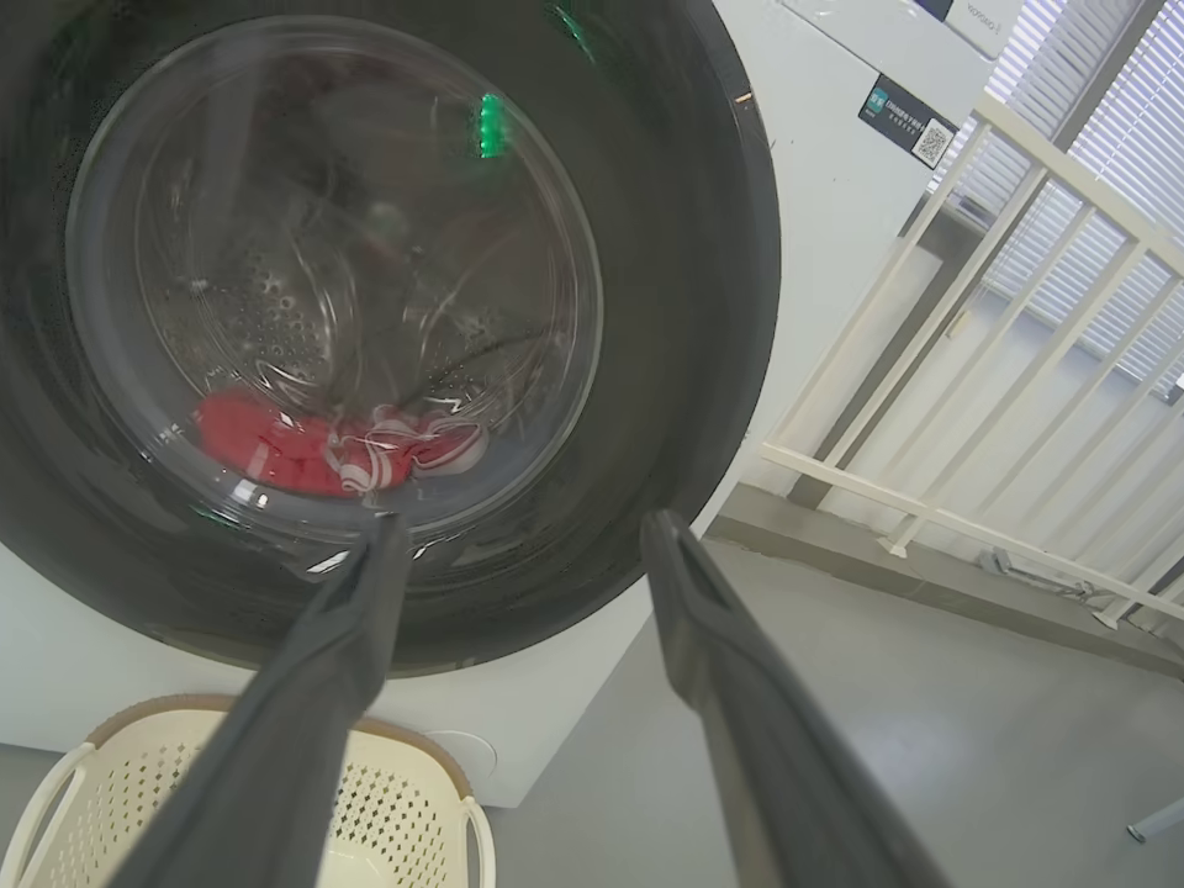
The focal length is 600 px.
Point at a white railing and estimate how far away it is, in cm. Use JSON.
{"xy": [1097, 495], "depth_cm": 192.2}
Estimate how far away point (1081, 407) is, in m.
1.74
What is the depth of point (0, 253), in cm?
29.7
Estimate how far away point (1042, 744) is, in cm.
135.1
